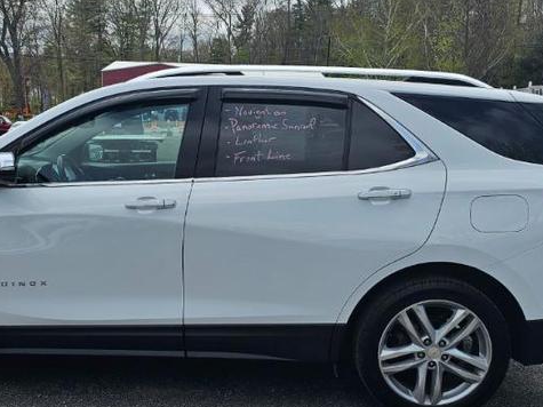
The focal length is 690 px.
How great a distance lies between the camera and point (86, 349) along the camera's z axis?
140 inches

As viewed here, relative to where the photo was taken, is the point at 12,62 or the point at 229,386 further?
the point at 12,62

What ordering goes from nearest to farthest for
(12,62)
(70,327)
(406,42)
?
(70,327) < (406,42) < (12,62)

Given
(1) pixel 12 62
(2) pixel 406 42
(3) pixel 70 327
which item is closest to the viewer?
(3) pixel 70 327

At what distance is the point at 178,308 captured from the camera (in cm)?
355

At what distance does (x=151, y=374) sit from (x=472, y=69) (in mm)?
46449

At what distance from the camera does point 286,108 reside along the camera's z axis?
3.76 m

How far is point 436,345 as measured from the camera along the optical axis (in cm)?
364

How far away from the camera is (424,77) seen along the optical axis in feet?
13.4

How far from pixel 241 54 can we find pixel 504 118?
74.6 metres

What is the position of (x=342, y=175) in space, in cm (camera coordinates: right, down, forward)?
(35, -14, 364)

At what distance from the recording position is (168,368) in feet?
14.1

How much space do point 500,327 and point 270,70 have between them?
1.85 m

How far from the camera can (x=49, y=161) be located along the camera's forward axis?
12.0ft

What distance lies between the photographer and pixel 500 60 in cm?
4846

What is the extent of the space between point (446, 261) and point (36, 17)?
6981 centimetres

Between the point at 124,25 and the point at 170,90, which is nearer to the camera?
the point at 170,90

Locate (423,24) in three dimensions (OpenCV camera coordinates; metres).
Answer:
(10.29, -12.16, 51.04)

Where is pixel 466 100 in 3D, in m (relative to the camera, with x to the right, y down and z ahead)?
(1.01, -0.53, 3.87)

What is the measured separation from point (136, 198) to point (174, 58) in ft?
262

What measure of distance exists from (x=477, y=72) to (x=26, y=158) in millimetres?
47803

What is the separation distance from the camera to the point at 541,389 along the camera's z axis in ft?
14.4

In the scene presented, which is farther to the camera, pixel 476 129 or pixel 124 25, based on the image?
pixel 124 25
